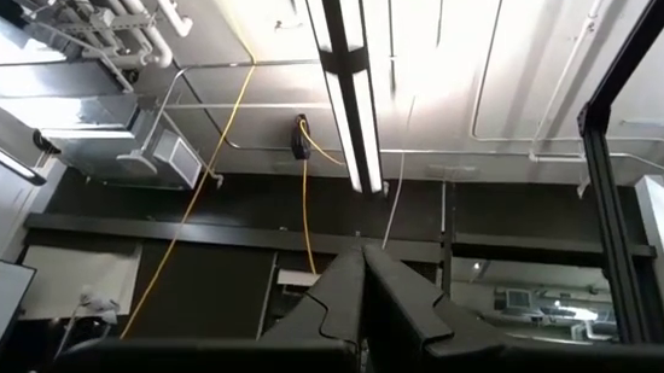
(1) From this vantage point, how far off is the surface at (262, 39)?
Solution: 2715 millimetres.
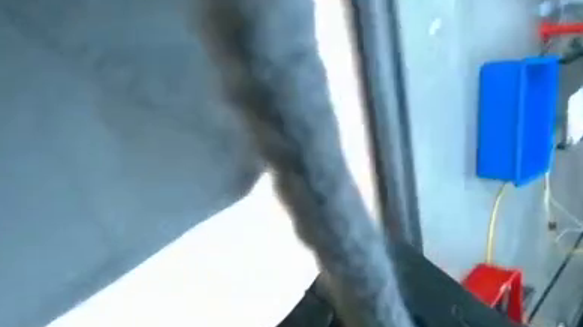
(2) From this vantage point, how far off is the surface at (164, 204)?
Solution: 291 millimetres.
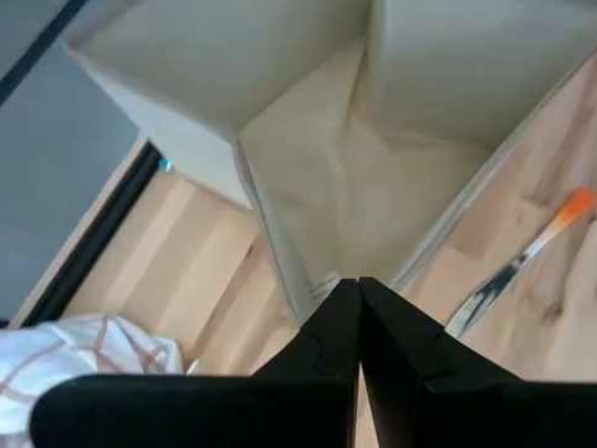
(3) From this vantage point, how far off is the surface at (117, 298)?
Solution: 431 millimetres.
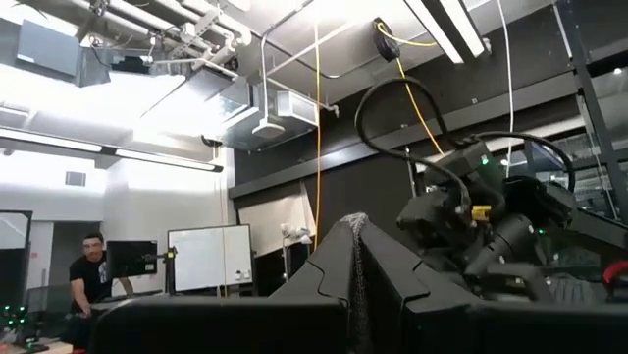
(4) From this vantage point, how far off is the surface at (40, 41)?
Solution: 2109 millimetres.
